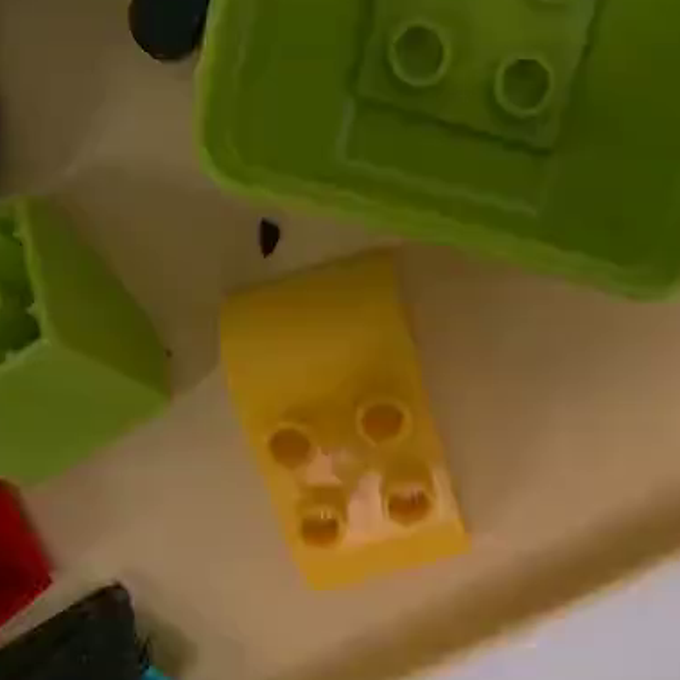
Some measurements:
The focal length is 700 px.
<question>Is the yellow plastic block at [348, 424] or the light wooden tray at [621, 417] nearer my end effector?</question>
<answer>yellow plastic block</answer>
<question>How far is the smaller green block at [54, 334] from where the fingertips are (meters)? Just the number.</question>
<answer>0.069</answer>
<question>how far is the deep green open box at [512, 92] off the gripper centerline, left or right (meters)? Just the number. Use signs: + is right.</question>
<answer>+0.011</answer>
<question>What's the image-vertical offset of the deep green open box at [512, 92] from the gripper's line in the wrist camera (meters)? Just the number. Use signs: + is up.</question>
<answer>+0.064</answer>
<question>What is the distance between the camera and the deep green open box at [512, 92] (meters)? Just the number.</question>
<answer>0.105</answer>
